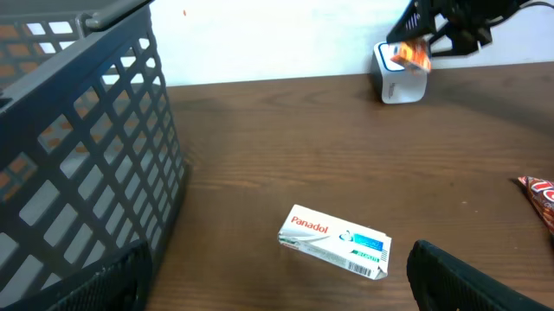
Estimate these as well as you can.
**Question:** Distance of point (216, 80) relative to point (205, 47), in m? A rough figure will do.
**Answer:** 0.08 metres

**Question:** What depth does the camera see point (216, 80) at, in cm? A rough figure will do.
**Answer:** 68 centimetres

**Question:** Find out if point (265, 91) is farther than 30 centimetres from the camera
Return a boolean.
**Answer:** true

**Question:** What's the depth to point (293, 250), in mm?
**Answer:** 354 millimetres

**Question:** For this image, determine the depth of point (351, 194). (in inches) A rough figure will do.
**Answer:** 16 inches

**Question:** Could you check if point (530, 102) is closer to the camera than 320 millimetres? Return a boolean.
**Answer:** false

